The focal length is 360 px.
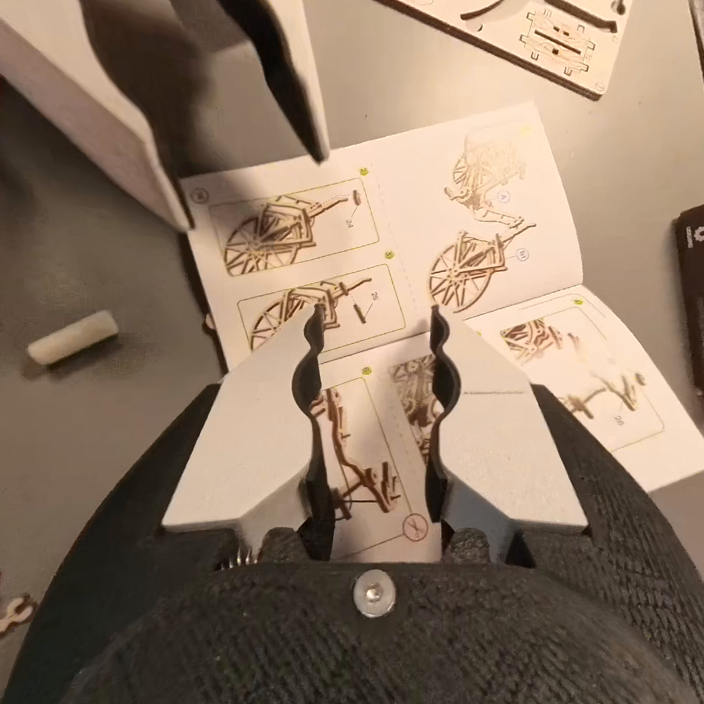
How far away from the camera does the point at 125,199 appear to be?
0.499 feet

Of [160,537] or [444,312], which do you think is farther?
[444,312]

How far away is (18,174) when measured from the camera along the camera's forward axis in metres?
0.15

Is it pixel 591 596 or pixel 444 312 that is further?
pixel 444 312

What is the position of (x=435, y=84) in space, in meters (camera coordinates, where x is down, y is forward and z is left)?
(-0.124, 0.162, -0.039)

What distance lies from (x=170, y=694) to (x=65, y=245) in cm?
16.1

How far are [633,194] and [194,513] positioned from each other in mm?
223

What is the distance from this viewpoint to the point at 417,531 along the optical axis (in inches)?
6.20

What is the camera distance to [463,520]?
0.230 ft

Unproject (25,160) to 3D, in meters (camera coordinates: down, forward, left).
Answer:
(-0.075, 0.150, 0.126)

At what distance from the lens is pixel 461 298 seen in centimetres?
16.1

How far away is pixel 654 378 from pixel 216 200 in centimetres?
20.2

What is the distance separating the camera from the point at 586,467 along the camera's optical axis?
0.227 feet

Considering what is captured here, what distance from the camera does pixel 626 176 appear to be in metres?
0.17

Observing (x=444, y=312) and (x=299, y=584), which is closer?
(x=299, y=584)

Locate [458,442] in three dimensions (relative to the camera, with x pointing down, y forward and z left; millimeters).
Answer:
(19, 77, -23)

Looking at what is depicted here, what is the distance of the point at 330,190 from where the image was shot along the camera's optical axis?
0.16 metres

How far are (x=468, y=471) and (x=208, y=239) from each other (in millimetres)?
136

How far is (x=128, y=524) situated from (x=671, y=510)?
8.69 inches

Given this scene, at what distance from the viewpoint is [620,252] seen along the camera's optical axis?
6.57 inches
